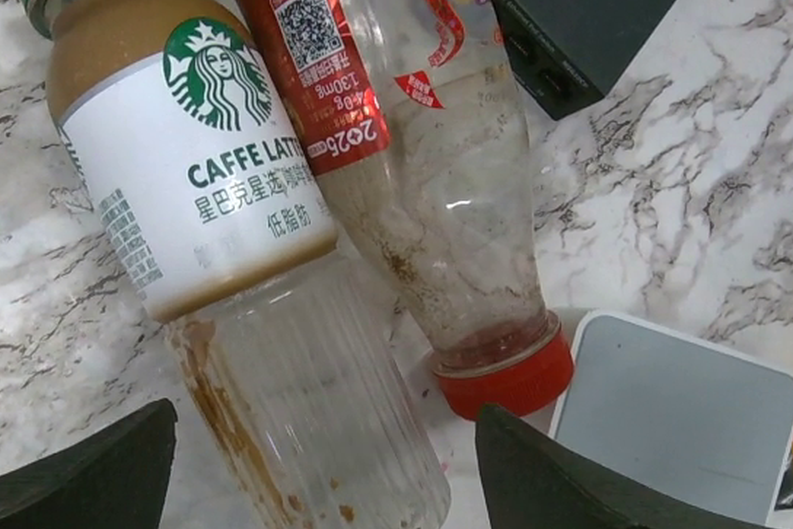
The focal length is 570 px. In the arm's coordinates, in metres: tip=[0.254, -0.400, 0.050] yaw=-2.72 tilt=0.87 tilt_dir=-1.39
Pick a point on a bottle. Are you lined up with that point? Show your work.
Bottle: at (165, 107)
Spot straight below the gripper: (324, 416)
Gap right in the image: about -0.037 m
Gap up in the image: about 0.068 m
Image right, in the arm's axes = (cos(yaw), sin(yaw)) = (cos(-2.72), sin(-2.72)) = (-0.912, -0.409)
Image up, in the arm's axes = (-sin(yaw), cos(yaw)) = (0.409, -0.912)
Move = gap right * image right + gap up * image up = -0.037 * (-0.912, -0.409) + 0.068 * (0.409, -0.912) = (0.062, -0.047) m
Goal = tip + move = (0.254, -0.400) + (0.062, -0.047) = (0.316, -0.447) m
Length of the move = sqrt(0.062^2 + (-0.047)^2) = 0.078 m
Lined up (within 0.02 m)? 0.078 >= 0.02, so no
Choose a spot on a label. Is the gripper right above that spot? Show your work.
Label: at (185, 150)
Spot straight below the gripper: (324, 416)
Gap right in the image: about -0.034 m
Gap up in the image: about 0.059 m
Image right, in the arm's axes = (cos(yaw), sin(yaw)) = (cos(-2.72), sin(-2.72)) = (-0.912, -0.409)
Image up, in the arm's axes = (-sin(yaw), cos(yaw)) = (0.409, -0.912)
Move = gap right * image right + gap up * image up = -0.034 * (-0.912, -0.409) + 0.059 * (0.409, -0.912) = (0.055, -0.040) m
Goal = tip + move = (0.254, -0.400) + (0.055, -0.040) = (0.309, -0.440) m
Length of the move = sqrt(0.055^2 + (-0.040)^2) = 0.068 m
Lined up (within 0.02 m)? 0.068 >= 0.02, so no
